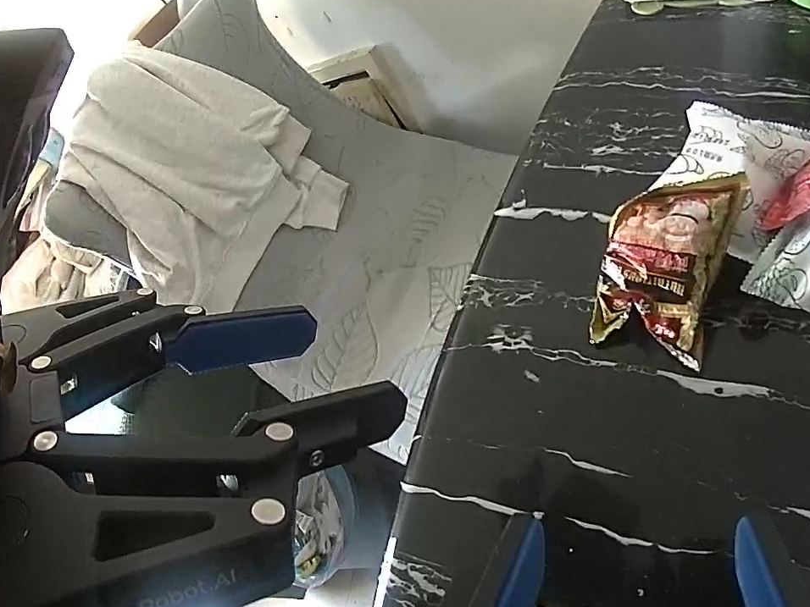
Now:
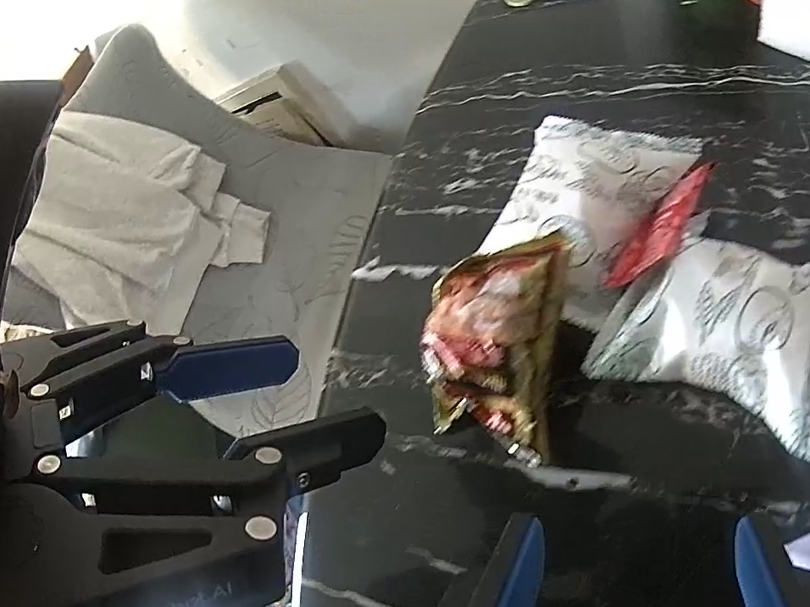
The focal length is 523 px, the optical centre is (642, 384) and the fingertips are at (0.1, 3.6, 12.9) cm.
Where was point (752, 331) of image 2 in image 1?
out of view
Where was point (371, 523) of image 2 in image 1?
[509, 427]
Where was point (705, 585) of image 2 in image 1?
out of view
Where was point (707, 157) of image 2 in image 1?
out of view
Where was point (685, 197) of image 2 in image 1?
out of view
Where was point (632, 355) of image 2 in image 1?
[784, 281]
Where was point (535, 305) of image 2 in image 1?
[718, 227]
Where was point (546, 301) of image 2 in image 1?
[724, 227]
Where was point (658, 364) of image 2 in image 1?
[803, 291]
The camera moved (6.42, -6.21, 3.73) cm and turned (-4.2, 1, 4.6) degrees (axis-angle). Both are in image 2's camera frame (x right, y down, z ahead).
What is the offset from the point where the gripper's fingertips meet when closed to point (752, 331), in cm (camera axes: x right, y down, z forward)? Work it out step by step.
Same point in image 1: out of view, so can't triangulate
Depth by eye: about 17.9 cm
Right of the camera = (x - centre x) * depth / focal length = (752 - 642) * 17.9 / 523 = 3.8 cm
Down from the camera = (y - centre y) * depth / focal length = (331 - 384) * 17.9 / 523 = -1.8 cm
Offset = (right, down, depth) - fingertips = (3.8, -1.8, 17.9) - (0.1, 3.6, 12.9) = (3.7, -5.4, 5.0) cm
Would the fingertips close on that exact spot? no
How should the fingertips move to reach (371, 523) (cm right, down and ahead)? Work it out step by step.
Same point in image 1: (509, 427)
Lens distortion: too large to triangulate
Depth by eye: about 23.7 cm
Right of the camera: about -14.0 cm
Down from the camera: about 7.2 cm
Offset = (right, down, depth) - fingertips = (-14.0, 7.2, 23.7) - (0.1, 3.6, 12.9) = (-14.1, 3.6, 10.8) cm
Would the fingertips close on that exact spot? no
